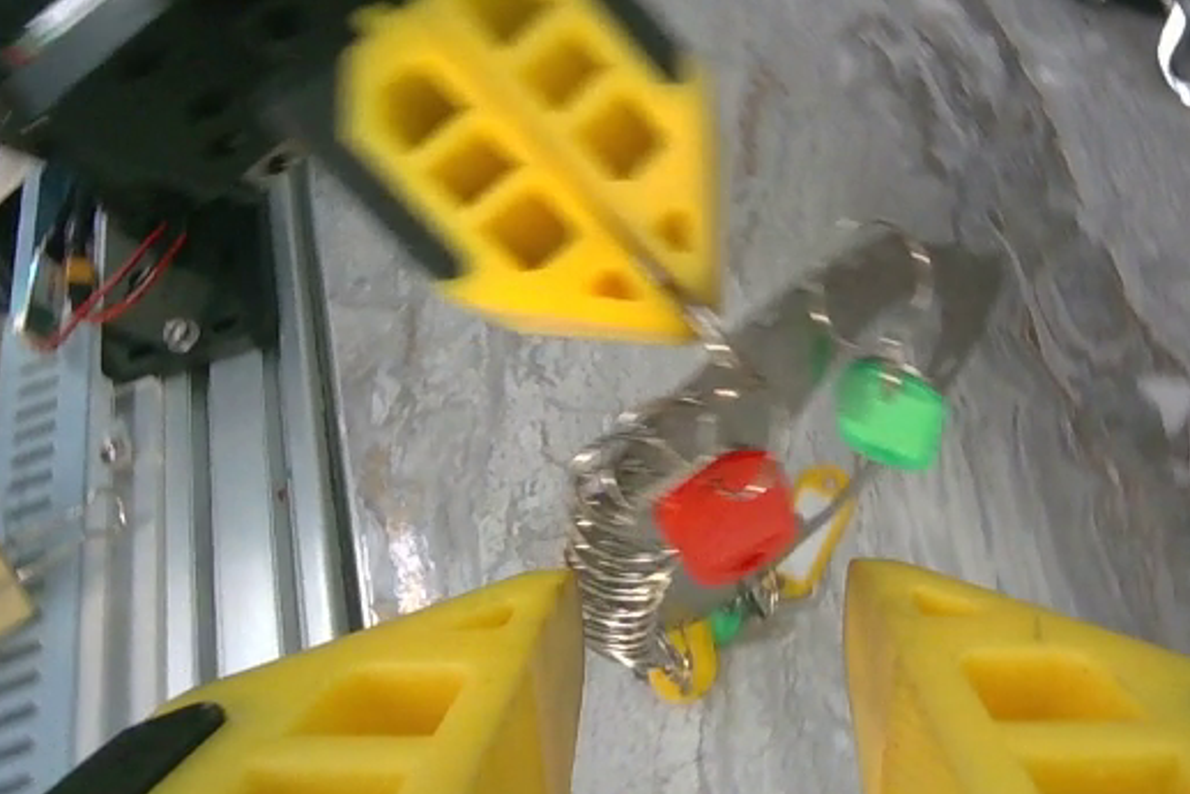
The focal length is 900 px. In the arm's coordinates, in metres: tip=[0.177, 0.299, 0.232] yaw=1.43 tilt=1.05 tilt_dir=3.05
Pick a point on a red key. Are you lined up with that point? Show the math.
Red key: pixel (730, 518)
Spot straight below the gripper: (775, 787)
Gap right in the picture ≈ -0.001 m
Gap up in the picture ≈ 0.025 m
Picture right, in the arm's axes = (cos(yaw), sin(yaw)) = (cos(1.43), sin(1.43)) = (0.140, 0.990)
Picture up, in the arm's axes = (-sin(yaw), cos(yaw)) = (-0.990, 0.140)
Move = gap right · picture right + gap up · picture up = -0.001 · (0.140, 0.990) + 0.025 · (-0.990, 0.140) = (-0.025, 0.003) m
Target = tip + move = (0.177, 0.299) + (-0.025, 0.003) = (0.152, 0.302) m
Length of the move = √((-0.025)² + 0.003²) = 0.025 m
Lined up (within 0.02 m)? 0.025 ≥ 0.02, so no
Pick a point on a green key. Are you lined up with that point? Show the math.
Green key: pixel (889, 410)
Spot straight below the gripper: (775, 787)
Gap right in the picture ≈ 0.028 m
Gap up in the picture ≈ 0.047 m
Picture right, in the arm's axes = (cos(yaw), sin(yaw)) = (cos(1.43), sin(1.43)) = (0.140, 0.990)
Picture up, in the arm's axes = (-sin(yaw), cos(yaw)) = (-0.990, 0.140)
Move = gap right · picture right + gap up · picture up = 0.028 · (0.140, 0.990) + 0.047 · (-0.990, 0.140) = (-0.043, 0.034) m
Target = tip + move = (0.177, 0.299) + (-0.043, 0.034) = (0.134, 0.333) m
Length of the move = √((-0.043)² + 0.034²) = 0.055 m
Lined up (within 0.02 m)? 0.055 ≥ 0.02, so no
